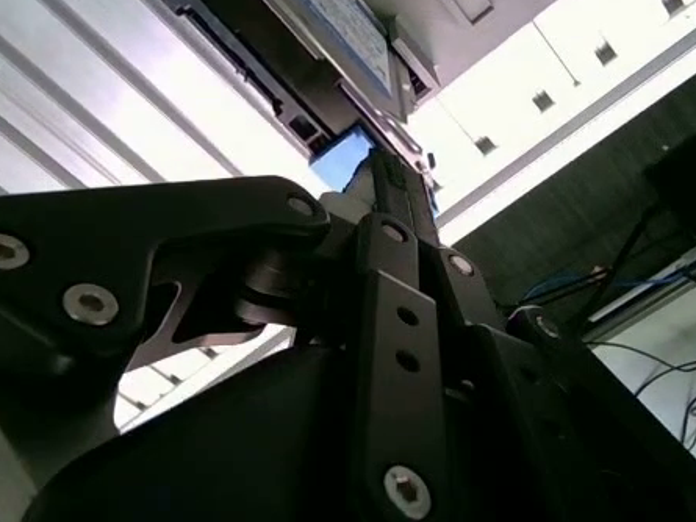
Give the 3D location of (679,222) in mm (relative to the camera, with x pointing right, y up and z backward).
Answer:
(650, 75, -1207)

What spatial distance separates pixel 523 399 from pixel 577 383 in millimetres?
24

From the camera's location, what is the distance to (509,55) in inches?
12.84

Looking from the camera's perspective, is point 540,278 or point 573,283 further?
point 540,278

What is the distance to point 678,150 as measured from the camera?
1.23 metres

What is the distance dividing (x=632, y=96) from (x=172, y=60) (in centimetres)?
25.2

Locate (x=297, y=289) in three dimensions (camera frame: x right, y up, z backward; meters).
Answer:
(-0.009, -0.005, -0.113)

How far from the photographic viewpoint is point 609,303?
1.21m

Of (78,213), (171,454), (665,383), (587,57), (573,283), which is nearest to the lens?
(171,454)

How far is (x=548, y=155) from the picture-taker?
1.173 feet

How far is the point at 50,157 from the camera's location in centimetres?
35.9

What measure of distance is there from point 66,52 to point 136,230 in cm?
28.7

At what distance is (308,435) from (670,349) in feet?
4.78

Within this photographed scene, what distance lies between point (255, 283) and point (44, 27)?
28.3 cm

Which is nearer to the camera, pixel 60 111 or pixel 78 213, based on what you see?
pixel 78 213

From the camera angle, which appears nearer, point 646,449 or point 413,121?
point 646,449

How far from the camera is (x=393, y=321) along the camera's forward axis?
9.1 cm

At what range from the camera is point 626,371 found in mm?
1378

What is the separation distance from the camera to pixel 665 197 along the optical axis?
121.0 centimetres

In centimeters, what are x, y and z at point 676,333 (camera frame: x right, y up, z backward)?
(69.7, -15.4, -131.8)

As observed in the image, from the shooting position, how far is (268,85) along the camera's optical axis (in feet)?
0.59

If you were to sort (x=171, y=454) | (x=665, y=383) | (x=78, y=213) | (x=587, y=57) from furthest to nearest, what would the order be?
(x=665, y=383) > (x=587, y=57) > (x=78, y=213) > (x=171, y=454)
